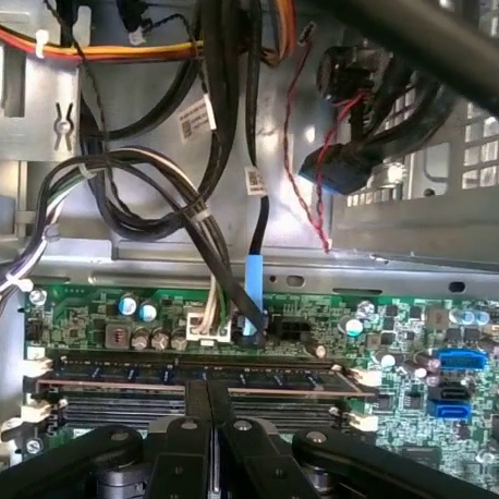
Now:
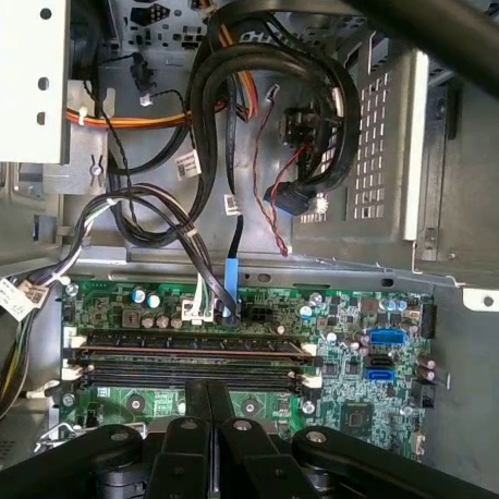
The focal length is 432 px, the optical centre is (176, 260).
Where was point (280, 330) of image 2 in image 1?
[320, 352]
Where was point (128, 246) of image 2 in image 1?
[114, 239]
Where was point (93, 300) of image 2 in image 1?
[66, 311]
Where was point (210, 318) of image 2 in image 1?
[226, 338]
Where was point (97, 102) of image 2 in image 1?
[65, 27]
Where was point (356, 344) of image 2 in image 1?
[423, 371]
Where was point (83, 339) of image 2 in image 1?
[50, 366]
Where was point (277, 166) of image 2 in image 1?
[312, 132]
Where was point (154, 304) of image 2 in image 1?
[148, 317]
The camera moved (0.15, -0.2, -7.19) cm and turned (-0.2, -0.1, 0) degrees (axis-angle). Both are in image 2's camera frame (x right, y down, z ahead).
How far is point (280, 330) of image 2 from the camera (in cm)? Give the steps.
Same point in image 1: (320, 352)
Lens distortion: small
With the camera's turn undone = (320, 352) rotated by (0.2, 0.1, 0) degrees = (321, 350)
Shift in x = 321 - 280 = 41 px
Pixels from centre = 321 - 176 = 145 px
Depth = (focal length * move right - pixels from centre * move ahead) / shift = (432 * 0.15 - 145 * (-7.19)) / 41 = (64.8 - (-1042.55)) / 41 = 1107.35 / 41 = 27.0 cm
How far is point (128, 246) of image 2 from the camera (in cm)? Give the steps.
Same point in image 1: (114, 239)
Lens distortion: small
With the camera's turn undone = (114, 239) rotated by (0.2, 0.1, 0) degrees = (115, 237)
Shift in x = 115 - 128 = -13 px
Pixels from centre = 115 - 176 = -61 px
Depth = (focal length * move right - pixels from centre * move ahead) / shift = (432 * 0.15 - (-61) * (-7.19)) / (-13) = (64.8 - 438.59) / (-13) = -373.79 / (-13) = 28.8 cm
